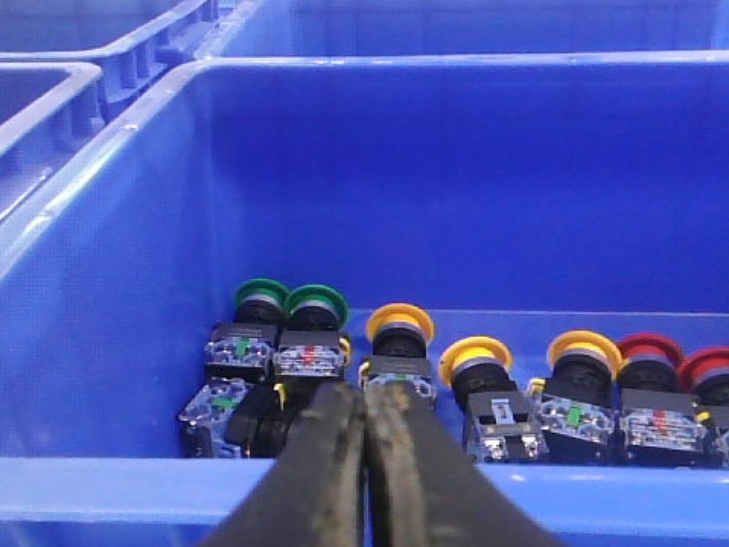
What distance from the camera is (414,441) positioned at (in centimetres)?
10.1

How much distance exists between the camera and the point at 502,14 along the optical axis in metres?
0.698

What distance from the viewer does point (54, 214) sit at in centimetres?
24.2

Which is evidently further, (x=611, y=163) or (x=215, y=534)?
(x=611, y=163)

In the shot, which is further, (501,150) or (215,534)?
(501,150)

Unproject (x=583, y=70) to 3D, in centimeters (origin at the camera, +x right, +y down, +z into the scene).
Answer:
(11.7, -10.8, 40.0)

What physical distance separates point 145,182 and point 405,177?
6.48 inches

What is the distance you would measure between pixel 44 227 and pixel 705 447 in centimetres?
29.8

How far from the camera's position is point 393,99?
410 mm

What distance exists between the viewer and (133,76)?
0.462 meters

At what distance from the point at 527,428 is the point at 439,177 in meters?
0.158

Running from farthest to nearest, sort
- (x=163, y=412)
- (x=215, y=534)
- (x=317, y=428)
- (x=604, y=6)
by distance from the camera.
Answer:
1. (x=604, y=6)
2. (x=163, y=412)
3. (x=317, y=428)
4. (x=215, y=534)

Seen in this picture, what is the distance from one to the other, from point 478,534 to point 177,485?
0.081 meters

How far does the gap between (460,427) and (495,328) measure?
10.0 centimetres

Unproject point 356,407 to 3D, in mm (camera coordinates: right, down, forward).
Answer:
(-1, 21, 116)

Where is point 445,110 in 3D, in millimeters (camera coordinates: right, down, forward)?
(45, -90, 412)

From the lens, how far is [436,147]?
0.423 metres

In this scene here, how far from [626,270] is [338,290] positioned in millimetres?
178

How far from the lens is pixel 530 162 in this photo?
42.7 cm

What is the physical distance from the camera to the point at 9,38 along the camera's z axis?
0.701m

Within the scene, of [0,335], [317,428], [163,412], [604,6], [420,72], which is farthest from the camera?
[604,6]

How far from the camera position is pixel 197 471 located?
14.5 centimetres
